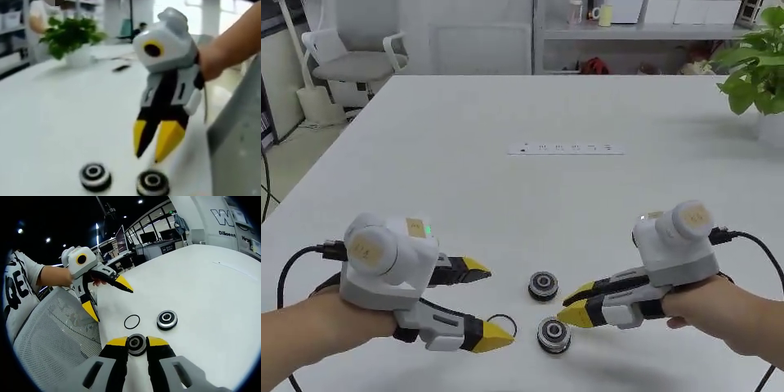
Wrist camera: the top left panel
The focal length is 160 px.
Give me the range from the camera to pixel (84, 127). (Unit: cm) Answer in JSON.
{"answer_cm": 32.5}
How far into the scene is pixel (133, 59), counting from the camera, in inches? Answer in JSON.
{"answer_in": 37.8}
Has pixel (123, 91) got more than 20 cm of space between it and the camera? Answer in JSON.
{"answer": true}
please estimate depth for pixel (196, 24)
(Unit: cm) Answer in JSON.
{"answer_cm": 419.1}
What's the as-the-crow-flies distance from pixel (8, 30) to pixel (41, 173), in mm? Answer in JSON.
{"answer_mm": 2378}
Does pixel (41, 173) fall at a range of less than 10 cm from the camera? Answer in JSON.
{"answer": false}
